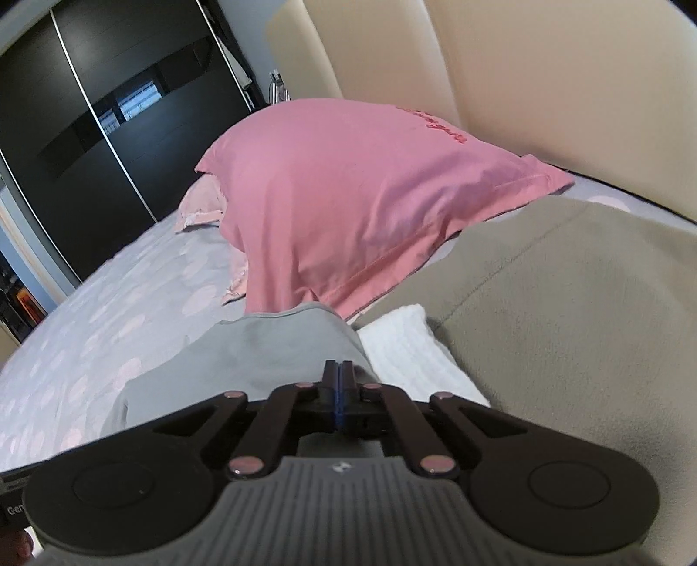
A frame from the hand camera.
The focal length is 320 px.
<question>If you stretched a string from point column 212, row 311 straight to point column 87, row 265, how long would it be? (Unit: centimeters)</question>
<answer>206.7 cm</answer>
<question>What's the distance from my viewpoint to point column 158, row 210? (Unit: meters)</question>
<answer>1.870 m</answer>
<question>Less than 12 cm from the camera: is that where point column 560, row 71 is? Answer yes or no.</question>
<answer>no</answer>
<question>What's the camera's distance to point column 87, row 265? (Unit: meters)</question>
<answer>1.767 m</answer>
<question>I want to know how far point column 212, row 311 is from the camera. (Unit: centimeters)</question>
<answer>46.4 cm</answer>
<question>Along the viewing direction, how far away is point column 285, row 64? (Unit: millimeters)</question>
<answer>1014 mm</answer>
